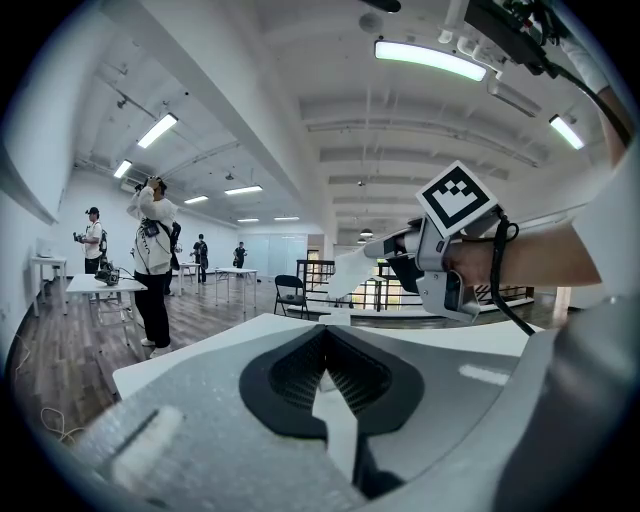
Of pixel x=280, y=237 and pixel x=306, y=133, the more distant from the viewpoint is pixel x=280, y=237.
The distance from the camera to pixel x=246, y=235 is 5.24 m.
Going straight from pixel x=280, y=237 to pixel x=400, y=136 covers 4.47 m.
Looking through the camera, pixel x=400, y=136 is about 2.33 m away.
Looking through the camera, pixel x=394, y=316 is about 2.33 m away.
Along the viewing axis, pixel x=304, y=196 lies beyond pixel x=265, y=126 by 1.40 m.
